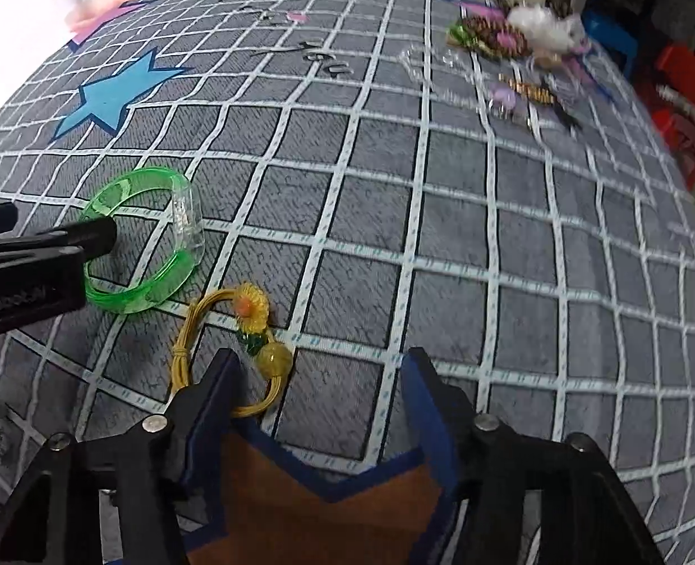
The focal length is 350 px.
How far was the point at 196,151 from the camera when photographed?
170mm

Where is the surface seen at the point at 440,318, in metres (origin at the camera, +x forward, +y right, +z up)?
(0.136, 0.038, -0.015)

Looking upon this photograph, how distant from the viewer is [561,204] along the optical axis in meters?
0.163

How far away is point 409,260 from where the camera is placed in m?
0.146

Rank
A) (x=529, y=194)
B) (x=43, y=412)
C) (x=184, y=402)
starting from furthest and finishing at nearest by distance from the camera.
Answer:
(x=529, y=194)
(x=43, y=412)
(x=184, y=402)

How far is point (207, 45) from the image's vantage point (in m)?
0.229

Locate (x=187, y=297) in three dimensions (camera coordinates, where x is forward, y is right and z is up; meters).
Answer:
(0.136, -0.068, -0.007)

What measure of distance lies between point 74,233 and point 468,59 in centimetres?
28.3

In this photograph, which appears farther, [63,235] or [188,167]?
[188,167]

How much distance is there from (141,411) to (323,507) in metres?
0.080

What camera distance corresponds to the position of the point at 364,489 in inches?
4.24

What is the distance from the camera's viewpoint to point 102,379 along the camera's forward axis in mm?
117

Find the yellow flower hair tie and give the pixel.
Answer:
[238, 340]

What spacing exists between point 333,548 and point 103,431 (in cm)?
10.4

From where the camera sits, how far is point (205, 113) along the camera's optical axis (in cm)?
18.5

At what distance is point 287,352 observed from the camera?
0.405ft

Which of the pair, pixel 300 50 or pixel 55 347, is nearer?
pixel 55 347

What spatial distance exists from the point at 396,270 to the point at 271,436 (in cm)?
8.3
